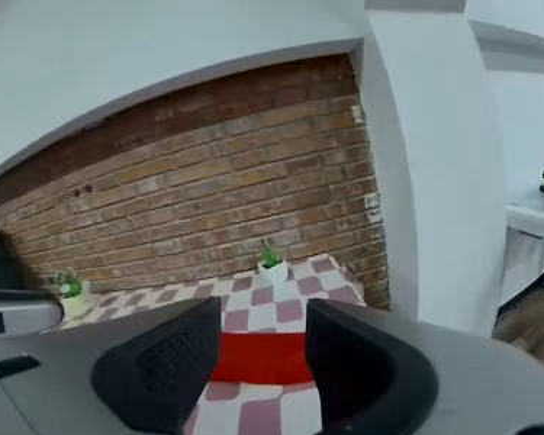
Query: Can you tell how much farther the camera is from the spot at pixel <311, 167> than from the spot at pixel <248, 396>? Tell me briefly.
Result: My estimate is 392 mm.
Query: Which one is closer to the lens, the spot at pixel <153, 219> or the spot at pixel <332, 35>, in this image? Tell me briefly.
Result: Should be the spot at pixel <332, 35>.
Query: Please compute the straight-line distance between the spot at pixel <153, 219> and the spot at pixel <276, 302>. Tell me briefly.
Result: Best guess: 515 mm.
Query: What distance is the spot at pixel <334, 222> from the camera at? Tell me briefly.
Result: Approximately 751 mm.
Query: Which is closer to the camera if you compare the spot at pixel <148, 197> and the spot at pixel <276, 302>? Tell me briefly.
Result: Should be the spot at pixel <276, 302>.
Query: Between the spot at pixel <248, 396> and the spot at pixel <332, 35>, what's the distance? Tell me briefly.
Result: Close to 859 mm.
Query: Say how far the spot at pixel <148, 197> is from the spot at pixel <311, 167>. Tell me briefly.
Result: The distance is about 579 mm.
